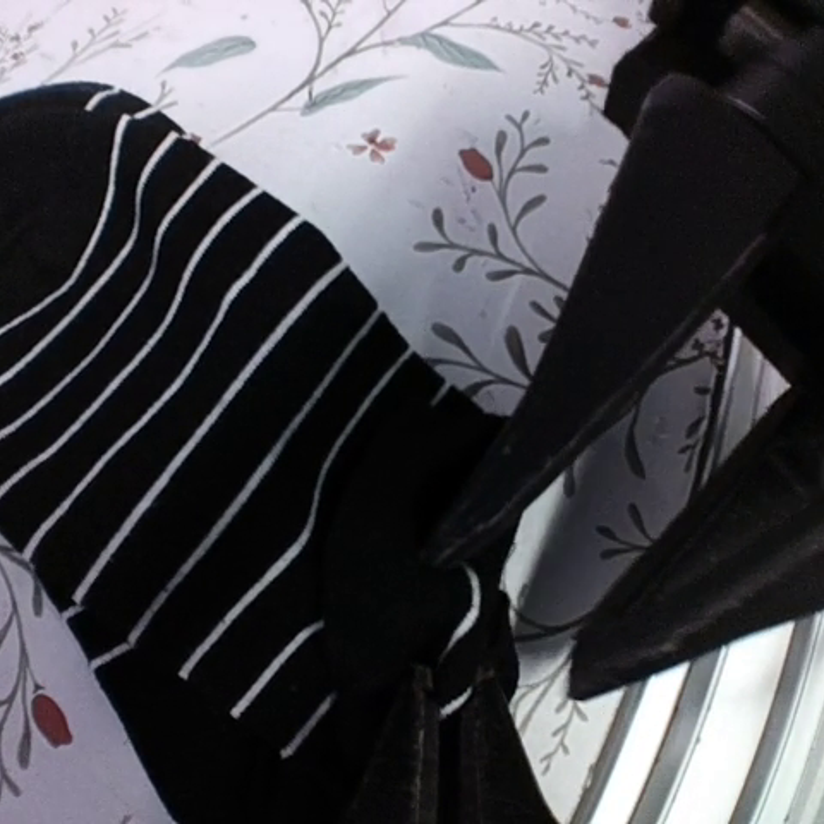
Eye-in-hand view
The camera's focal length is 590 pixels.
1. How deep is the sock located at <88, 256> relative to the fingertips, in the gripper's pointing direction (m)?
0.042 m.
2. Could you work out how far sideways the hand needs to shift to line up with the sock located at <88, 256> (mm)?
Left by 74 mm.
